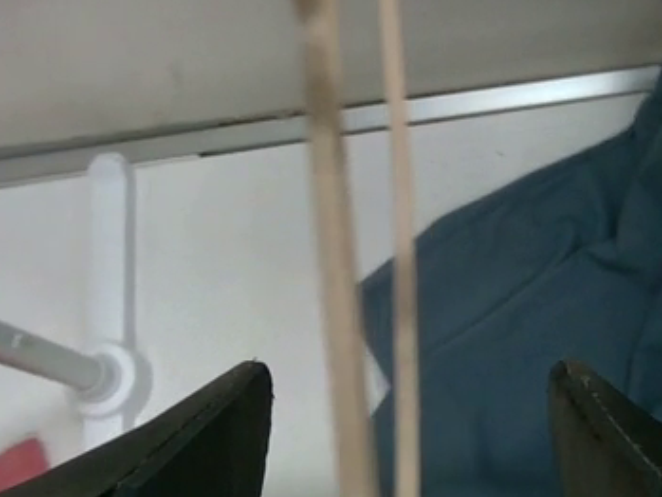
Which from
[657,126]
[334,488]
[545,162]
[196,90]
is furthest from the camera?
[196,90]

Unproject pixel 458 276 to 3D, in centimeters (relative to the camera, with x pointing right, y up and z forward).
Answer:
(9.5, -2.1, 55.3)

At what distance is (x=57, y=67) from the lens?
0.61m

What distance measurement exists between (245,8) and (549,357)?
12.96 inches

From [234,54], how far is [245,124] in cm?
7.8

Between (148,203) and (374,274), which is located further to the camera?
(148,203)

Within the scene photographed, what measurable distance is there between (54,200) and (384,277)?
0.30m

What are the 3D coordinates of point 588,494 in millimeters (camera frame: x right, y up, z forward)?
(37, -36, 104)

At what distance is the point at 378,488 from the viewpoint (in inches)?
20.02

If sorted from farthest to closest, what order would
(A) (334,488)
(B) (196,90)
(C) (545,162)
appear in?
1. (B) (196,90)
2. (C) (545,162)
3. (A) (334,488)

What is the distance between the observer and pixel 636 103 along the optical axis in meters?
0.58

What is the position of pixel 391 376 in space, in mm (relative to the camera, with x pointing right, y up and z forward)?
(45, -92, 539)

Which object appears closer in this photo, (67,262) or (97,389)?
(97,389)

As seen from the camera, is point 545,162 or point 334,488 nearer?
point 334,488

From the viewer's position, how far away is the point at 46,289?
2.121 feet

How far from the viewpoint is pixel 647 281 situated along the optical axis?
0.50 meters

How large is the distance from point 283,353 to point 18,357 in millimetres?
185

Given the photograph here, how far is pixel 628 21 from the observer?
22.47 inches

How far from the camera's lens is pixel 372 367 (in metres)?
0.56

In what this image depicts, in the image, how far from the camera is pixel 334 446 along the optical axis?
541mm

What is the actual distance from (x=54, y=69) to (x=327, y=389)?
324mm

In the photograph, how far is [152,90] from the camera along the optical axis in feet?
2.10

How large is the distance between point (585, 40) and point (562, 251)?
183 millimetres
